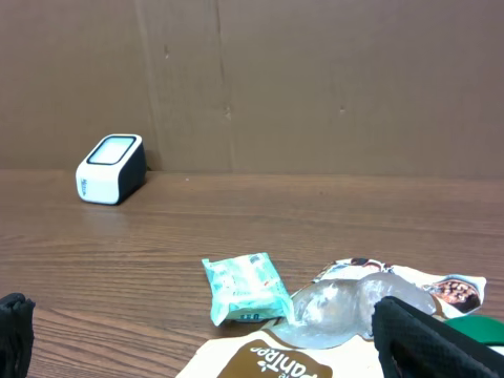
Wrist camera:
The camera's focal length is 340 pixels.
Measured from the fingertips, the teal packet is 22.3 centimeters away.
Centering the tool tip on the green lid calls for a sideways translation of 17.7 centimeters to the right.
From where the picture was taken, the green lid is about 22.0 centimeters away.
